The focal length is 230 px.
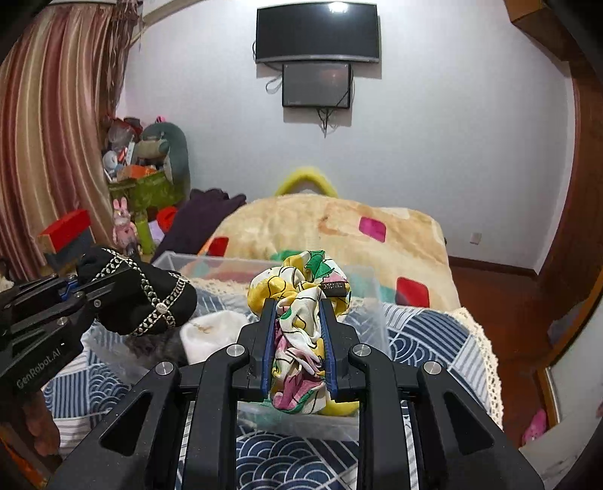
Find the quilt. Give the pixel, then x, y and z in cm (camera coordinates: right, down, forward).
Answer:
[426,339], at (13.6, 9.3, 20.1)

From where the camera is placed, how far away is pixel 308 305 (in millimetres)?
111

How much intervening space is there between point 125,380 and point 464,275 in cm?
188.6

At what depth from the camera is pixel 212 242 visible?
664mm

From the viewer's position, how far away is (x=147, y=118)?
141.4cm

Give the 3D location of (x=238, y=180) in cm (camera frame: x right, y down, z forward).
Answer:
(-39.7, -48.9, 156.4)

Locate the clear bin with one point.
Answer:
[264,418]

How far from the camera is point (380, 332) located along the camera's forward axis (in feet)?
0.529

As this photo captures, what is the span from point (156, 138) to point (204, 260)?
1639 millimetres

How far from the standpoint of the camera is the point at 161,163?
4.637 feet

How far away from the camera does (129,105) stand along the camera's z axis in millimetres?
1365

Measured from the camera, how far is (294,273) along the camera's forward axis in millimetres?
130

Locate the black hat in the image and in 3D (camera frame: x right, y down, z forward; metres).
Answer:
[147,301], at (-0.102, 0.036, 0.136)

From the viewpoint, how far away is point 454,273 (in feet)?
4.638

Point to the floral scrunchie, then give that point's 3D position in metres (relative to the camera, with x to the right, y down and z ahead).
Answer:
[301,297], at (0.003, 0.024, 0.114)

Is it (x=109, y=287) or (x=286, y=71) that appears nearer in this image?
(x=109, y=287)

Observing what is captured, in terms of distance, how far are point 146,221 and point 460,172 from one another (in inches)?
69.92

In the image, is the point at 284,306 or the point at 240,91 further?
the point at 240,91

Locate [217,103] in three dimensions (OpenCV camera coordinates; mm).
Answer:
(-523, -992, 1296)

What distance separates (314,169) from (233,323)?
4.483 feet

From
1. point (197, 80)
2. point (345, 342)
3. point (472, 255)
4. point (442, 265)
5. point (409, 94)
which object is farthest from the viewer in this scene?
point (472, 255)
